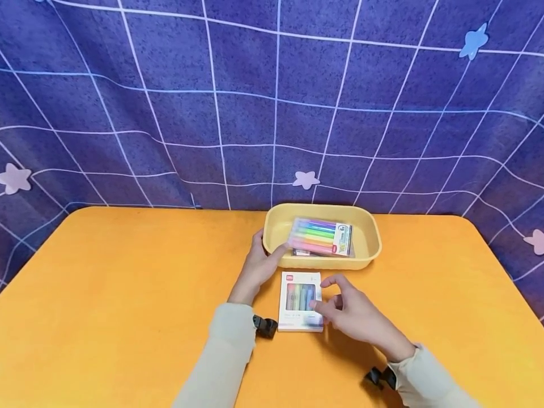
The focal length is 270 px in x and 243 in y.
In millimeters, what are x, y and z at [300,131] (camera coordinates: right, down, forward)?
(55, -152, 512)

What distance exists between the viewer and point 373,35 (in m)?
0.368

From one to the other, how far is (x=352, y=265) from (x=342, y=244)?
0.052 metres

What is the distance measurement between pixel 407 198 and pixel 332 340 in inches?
15.79

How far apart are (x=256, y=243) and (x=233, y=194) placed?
0.167m

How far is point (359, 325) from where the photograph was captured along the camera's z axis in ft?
1.178

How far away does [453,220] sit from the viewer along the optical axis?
646 mm

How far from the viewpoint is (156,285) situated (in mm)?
538

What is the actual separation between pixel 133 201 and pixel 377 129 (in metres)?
0.594

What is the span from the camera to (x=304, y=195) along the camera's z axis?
2.165 ft

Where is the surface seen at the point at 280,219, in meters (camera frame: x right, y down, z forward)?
(0.020, 0.039, 0.625)

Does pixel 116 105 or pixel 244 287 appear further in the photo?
pixel 116 105

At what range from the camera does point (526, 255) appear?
0.515 metres

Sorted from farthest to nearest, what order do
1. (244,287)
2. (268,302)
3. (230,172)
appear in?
(230,172)
(268,302)
(244,287)

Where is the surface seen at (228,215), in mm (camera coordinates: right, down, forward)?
(-107, 30, 688)

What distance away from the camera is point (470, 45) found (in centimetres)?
38.5

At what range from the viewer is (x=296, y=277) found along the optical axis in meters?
0.533

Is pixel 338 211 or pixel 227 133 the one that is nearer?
pixel 227 133

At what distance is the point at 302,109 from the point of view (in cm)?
46.9

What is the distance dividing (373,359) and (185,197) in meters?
0.538

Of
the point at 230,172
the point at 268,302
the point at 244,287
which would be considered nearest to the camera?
the point at 244,287

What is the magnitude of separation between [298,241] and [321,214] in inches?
4.08
